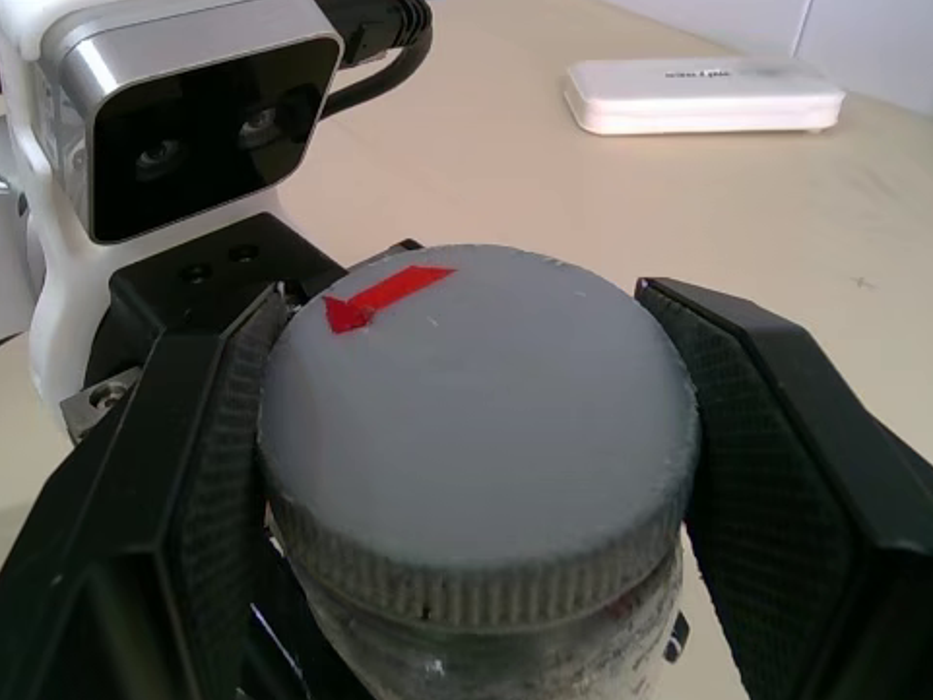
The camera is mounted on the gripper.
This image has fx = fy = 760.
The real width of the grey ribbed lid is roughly 4.5 centimeters.
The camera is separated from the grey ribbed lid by 7.8 centimeters.
